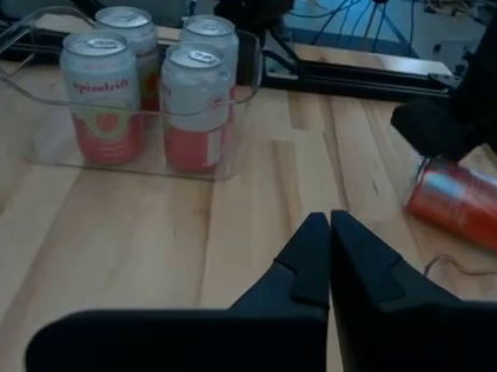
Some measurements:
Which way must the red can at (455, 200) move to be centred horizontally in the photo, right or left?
left

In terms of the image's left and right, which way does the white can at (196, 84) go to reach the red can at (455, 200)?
right

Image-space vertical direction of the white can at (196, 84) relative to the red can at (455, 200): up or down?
up

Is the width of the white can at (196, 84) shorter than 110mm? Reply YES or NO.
YES

